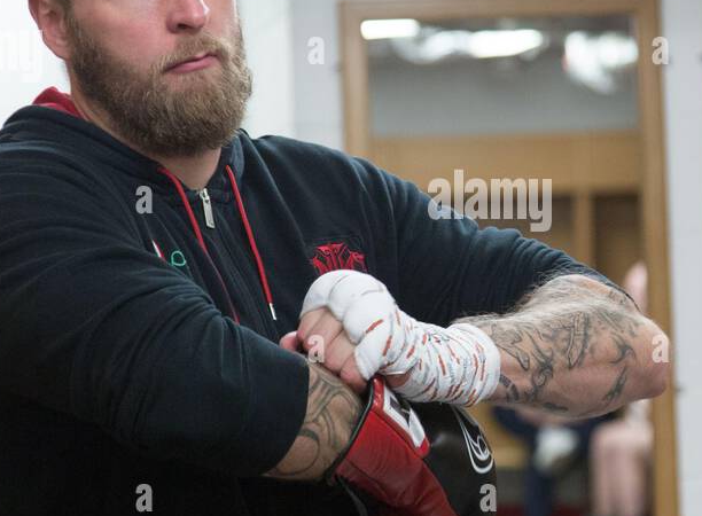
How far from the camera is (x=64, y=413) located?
4.93ft

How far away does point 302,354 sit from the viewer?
147cm

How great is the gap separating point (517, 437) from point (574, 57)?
235 centimetres

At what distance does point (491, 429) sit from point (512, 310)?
272 inches

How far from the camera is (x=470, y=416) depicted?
159 cm

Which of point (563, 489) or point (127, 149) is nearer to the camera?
point (127, 149)

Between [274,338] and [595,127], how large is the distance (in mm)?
7255

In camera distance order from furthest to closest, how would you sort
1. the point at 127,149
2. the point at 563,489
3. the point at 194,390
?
the point at 563,489 → the point at 127,149 → the point at 194,390

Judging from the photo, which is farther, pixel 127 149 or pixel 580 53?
pixel 580 53

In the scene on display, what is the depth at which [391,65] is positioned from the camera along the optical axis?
8746 mm

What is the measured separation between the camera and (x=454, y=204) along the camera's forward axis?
4935 millimetres

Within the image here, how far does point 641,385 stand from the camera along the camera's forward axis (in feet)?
5.37

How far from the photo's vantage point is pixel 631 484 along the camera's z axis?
6628 mm

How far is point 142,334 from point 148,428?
0.08m

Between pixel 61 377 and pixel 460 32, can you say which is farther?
pixel 460 32

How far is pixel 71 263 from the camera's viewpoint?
142 centimetres

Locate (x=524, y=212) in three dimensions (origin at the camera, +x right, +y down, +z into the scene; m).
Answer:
(0.79, -0.21, 7.02)

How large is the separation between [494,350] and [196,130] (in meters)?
0.37

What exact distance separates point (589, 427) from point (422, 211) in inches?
227

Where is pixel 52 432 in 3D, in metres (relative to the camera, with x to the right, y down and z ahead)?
(-0.28, 0.17, 1.52)

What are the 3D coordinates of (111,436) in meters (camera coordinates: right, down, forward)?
(-0.22, 0.17, 1.47)

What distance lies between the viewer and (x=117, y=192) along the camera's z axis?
1557 millimetres

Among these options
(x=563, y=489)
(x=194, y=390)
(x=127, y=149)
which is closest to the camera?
(x=194, y=390)
